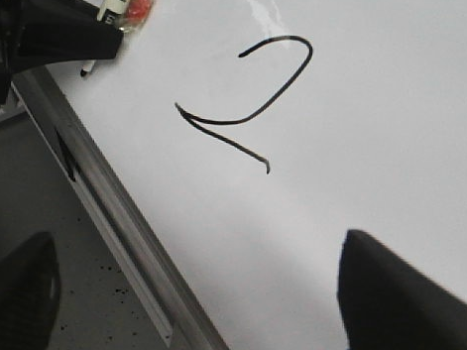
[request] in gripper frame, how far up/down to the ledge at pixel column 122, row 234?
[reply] 4.1 in down
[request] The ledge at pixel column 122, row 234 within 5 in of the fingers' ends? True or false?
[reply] False
